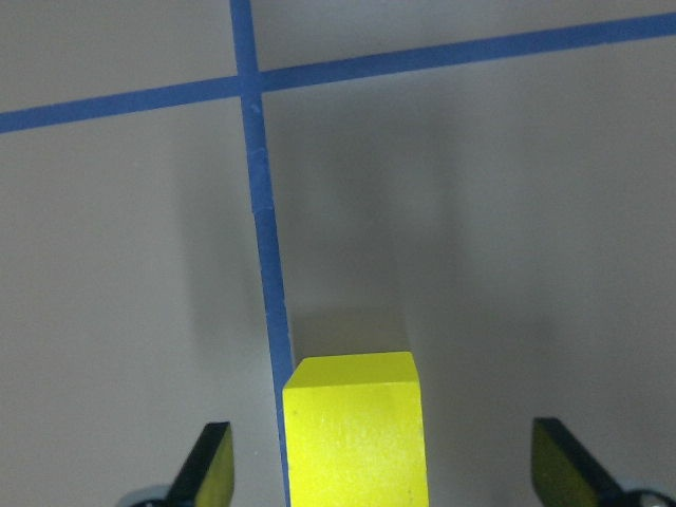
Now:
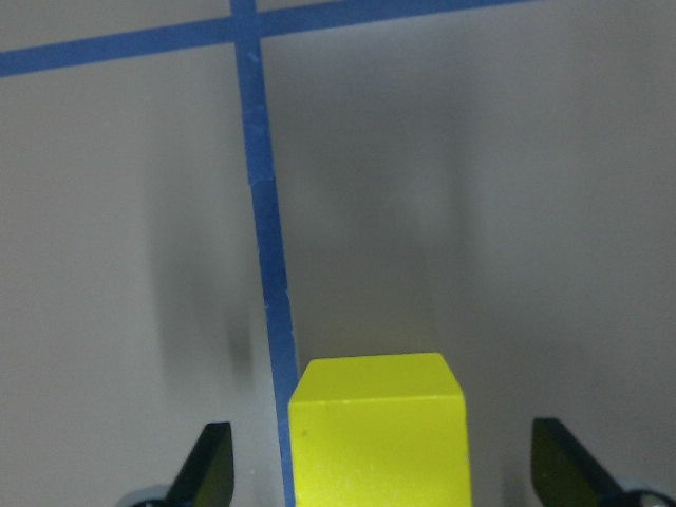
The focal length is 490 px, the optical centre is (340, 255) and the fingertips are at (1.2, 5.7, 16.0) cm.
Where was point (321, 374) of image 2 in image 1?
[311, 369]
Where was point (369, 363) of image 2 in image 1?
[351, 360]
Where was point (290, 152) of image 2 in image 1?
[287, 186]
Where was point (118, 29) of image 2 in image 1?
[144, 85]
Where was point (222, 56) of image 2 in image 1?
[229, 107]
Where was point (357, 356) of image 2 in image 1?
[343, 355]
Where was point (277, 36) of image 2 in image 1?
[276, 91]
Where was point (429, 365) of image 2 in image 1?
[400, 361]
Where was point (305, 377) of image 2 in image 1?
[298, 371]
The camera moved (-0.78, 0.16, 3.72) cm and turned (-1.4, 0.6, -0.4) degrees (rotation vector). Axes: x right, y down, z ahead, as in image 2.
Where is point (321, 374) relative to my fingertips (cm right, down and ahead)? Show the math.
In image 1: (311, 369)
Lens distortion: small
Without the rotation = (311, 369) rotated by (1.4, -0.6, 0.4) degrees = (305, 356)
Disparity in y = 356 - 374 = -18 px
Pixels from centre = 356 - 255 = 101 px
Depth = (focal length * move down - pixels from centre * move ahead) / disparity = (490 * 0.16 - 101 * 3.72) / (-18) = (78.4 - 375.72) / (-18) = -297.32 / (-18) = 16.5 cm
Right of the camera = (x - centre x) * depth / focal length = (321 - 340) * 16.5 / 490 = -0.6 cm
Down from the camera = (y - centre y) * depth / focal length = (374 - 255) * 16.5 / 490 = 4.0 cm
From the fingertips = (right, down, depth) - fingertips = (-0.6, 4.0, 16.5) - (1.2, 5.7, 16.0) = (-1.8, -1.7, 0.5) cm
If I closed now, would that point be between the fingertips? maybe
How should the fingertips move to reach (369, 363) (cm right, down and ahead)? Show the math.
In image 1: (351, 360)
Lens distortion: small
Without the rotation = (351, 360) rotated by (1.4, -0.6, 0.4) degrees = (345, 348)
Disparity in x = 345 - 369 = -24 px
Pixels from centre = 345 - 340 = 5 px
Depth = (focal length * move right - pixels from centre * move ahead) / disparity = (490 * (-0.78) - 5 * 3.72) / (-24) = (-382.2 - 18.6) / (-24) = -400.8 / (-24) = 16.7 cm
Right of the camera = (x - centre x) * depth / focal length = (369 - 340) * 16.7 / 490 = 1.0 cm
Down from the camera = (y - centre y) * depth / focal length = (363 - 255) * 16.7 / 490 = 3.7 cm
From the fingertips = (right, down, depth) - fingertips = (1.0, 3.7, 16.7) - (1.2, 5.7, 16.0) = (-0.2, -2.0, 0.7) cm
If I closed now, would that point be between the fingertips? no
